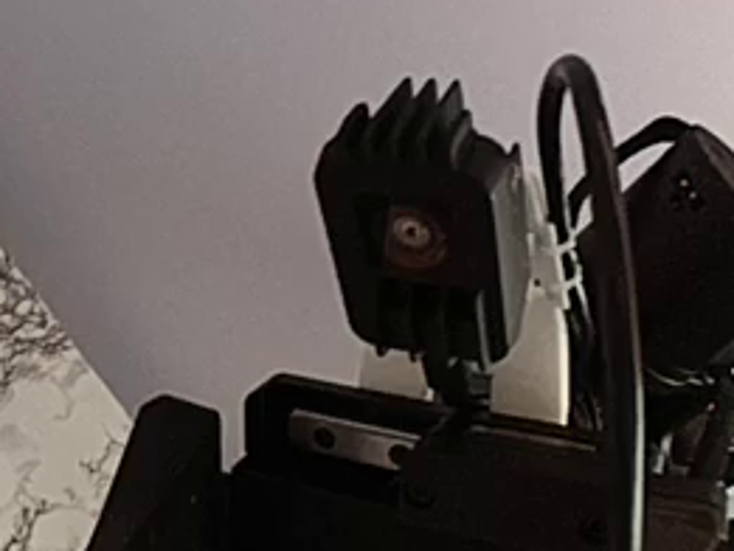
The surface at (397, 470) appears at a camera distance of twenty-two centimetres.
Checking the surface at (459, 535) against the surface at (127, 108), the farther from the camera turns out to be the surface at (127, 108).
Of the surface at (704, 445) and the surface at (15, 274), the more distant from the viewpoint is the surface at (15, 274).
